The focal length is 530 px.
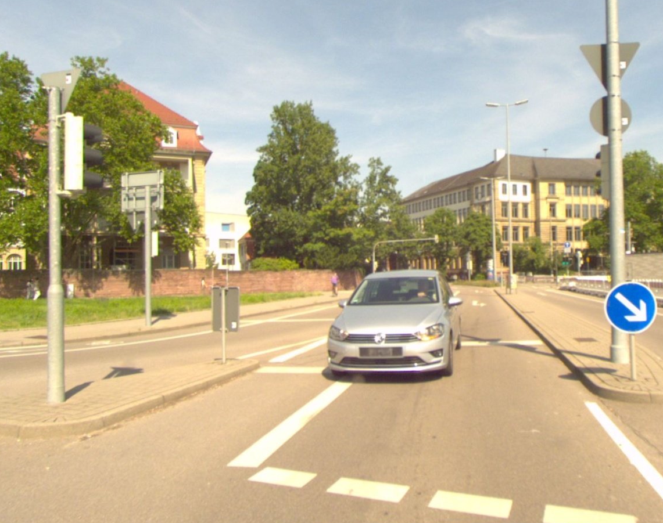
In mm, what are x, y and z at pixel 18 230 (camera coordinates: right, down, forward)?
(-20727, -2095, 37970)

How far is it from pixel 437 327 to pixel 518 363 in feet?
6.31

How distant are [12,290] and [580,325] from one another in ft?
141

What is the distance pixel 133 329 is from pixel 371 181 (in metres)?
47.4

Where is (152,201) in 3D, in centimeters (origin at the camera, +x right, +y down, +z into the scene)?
(-582, -203, 1843)

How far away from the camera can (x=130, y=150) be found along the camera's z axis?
42.6 metres

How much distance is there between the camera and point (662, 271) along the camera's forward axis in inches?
1412

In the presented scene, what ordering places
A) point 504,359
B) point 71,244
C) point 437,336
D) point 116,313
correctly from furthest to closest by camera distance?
1. point 71,244
2. point 116,313
3. point 504,359
4. point 437,336

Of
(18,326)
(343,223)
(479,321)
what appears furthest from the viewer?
(343,223)

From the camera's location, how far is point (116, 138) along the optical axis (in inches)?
1634

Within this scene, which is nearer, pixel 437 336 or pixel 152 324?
pixel 437 336

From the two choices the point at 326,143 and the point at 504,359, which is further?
the point at 326,143

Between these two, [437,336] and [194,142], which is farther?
[194,142]

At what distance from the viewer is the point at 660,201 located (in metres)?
74.6

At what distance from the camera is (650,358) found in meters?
7.68

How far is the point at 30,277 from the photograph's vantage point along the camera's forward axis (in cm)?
4329

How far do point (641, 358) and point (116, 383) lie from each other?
8258 mm

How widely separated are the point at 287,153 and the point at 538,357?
177ft

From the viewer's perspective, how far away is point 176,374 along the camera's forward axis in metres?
9.50

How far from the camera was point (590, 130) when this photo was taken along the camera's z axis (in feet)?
23.5

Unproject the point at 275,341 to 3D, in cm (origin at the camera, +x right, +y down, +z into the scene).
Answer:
(-135, 209, 1406)

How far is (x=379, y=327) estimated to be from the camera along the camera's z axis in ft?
23.8

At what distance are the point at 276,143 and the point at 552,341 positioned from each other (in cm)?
5329
